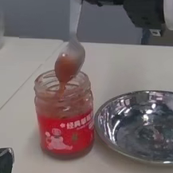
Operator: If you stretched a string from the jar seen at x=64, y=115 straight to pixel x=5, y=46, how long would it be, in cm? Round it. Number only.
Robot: 40
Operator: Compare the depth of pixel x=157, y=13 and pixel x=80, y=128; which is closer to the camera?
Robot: pixel x=157, y=13
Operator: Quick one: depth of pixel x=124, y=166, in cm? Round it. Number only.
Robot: 31
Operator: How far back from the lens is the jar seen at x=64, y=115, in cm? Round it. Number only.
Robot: 29
